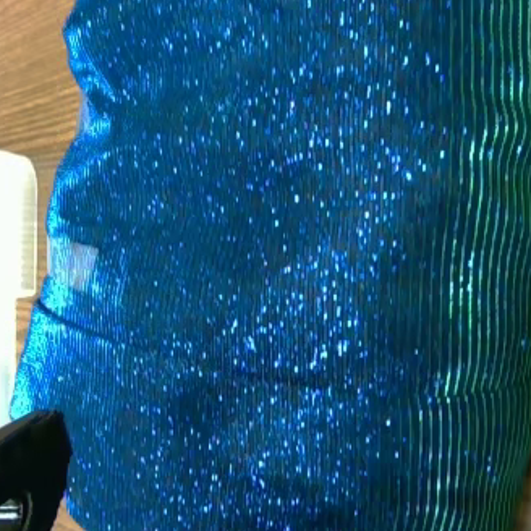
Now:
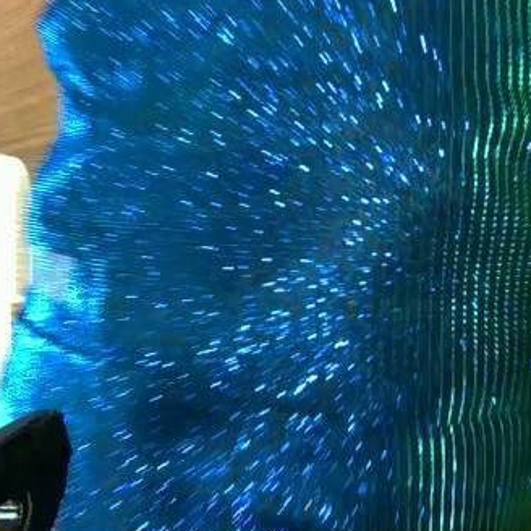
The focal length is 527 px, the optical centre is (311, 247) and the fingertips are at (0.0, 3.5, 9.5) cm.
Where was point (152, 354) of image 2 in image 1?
[172, 336]
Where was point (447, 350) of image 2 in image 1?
[445, 329]
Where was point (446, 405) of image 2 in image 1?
[443, 378]
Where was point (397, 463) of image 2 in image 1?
[399, 430]
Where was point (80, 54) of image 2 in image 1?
[106, 60]
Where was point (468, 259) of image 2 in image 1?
[465, 248]
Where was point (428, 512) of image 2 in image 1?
[426, 476]
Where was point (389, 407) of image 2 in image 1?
[393, 379]
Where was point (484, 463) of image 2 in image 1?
[477, 431]
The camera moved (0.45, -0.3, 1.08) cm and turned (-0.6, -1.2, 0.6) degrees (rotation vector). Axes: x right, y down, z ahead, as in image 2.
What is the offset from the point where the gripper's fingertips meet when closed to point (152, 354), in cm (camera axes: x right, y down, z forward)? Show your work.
In image 1: (172, 336)
Lens distortion: small
Corrected for the turn = (172, 336) rotated by (0.6, 1.2, -0.6) degrees = (185, 331)
Shift in x = 185 − 152 = 33 px
Pixels from centre = 185 − 311 = -126 px
Depth = (focal length × move right − pixels from centre × move ahead) ÷ shift = (527 × 0.45 − (-126) × 1.08) ÷ 33 = (237.15 − (-136.08)) ÷ 33 = 373.23 ÷ 33 = 11.3 cm
Right of the camera = (x − centre x) × depth ÷ focal length = (152 − 311) × 11.3 ÷ 527 = -3.4 cm
Down from the camera = (y − centre y) × depth ÷ focal length = (354 − 247) × 11.3 ÷ 527 = 2.3 cm
Offset = (right, down, depth) − fingertips = (-3.4, 2.3, 11.3) − (0.0, 3.5, 9.5) = (-3.4, -1.2, 1.8) cm
If I closed now, would that point be between the fingertips? no
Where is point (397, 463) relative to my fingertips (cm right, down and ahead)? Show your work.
In image 1: (399, 430)
Lens distortion: small
Corrected for the turn = (399, 430) rotated by (0.6, 1.2, -0.6) degrees = (412, 424)
Shift in y = 424 − 463 = -39 px
Pixels from centre = 424 − 247 = 177 px
Depth = (focal length × move down − pixels from centre × move ahead) ÷ shift = (527 × (-0.3) − 177 × 1.08) ÷ (-39) = (-158.1 − 191.16) ÷ (-39) = -349.26 ÷ (-39) = 9.0 cm
Right of the camera = (x − centre x) × depth ÷ focal length = (397 − 311) × 9.0 ÷ 527 = 1.5 cm
Down from the camera = (y − centre y) × depth ÷ focal length = (463 − 247) × 9.0 ÷ 527 = 3.7 cm
Offset = (right, down, depth) − fingertips = (1.5, 3.7, 9.0) − (0.0, 3.5, 9.5) = (1.5, 0.2, -0.5) cm
If I closed now, would that point be between the fingertips? yes
